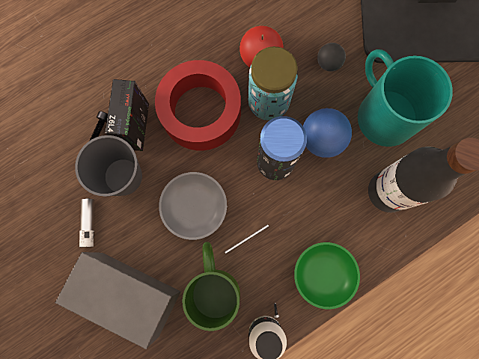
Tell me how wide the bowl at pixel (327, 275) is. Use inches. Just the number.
3.3
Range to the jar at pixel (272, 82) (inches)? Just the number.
20.9
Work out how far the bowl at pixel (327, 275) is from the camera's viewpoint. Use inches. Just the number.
23.9
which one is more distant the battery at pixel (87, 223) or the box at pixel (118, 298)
battery
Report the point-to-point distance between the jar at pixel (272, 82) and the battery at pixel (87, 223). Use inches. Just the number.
12.2
